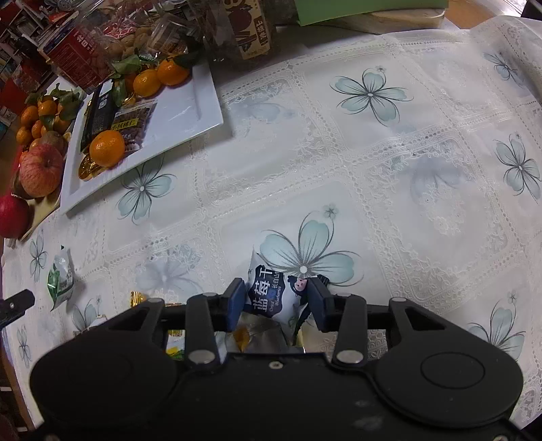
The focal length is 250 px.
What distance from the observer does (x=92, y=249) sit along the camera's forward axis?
23.1cm

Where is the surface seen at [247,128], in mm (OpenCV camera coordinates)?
(-30, -92, 233)

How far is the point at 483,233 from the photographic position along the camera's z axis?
0.163 metres

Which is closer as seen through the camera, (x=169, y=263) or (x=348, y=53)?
(x=169, y=263)

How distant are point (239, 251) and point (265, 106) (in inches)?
5.75

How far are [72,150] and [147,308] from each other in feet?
1.129

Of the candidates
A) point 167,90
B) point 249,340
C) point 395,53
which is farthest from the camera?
point 167,90

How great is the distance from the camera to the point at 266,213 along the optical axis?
0.206 metres

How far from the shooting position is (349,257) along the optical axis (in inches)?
7.22

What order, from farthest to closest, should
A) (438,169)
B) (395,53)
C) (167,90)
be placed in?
(167,90)
(395,53)
(438,169)

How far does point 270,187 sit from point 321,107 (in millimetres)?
96

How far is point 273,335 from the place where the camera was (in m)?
0.159

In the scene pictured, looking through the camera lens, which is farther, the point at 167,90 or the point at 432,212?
the point at 167,90

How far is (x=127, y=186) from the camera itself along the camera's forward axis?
24.3cm

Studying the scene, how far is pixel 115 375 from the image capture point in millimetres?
42

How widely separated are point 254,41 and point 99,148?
0.202 m

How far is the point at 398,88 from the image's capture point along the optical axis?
0.708 ft

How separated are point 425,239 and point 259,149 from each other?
16.2 cm

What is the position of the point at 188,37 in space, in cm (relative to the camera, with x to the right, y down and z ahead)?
(-10.9, -22.5, 23.4)

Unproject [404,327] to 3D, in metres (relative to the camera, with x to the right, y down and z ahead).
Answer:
(0.040, 0.033, 0.068)

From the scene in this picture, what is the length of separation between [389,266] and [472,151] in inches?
5.72

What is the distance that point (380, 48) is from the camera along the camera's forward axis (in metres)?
0.235
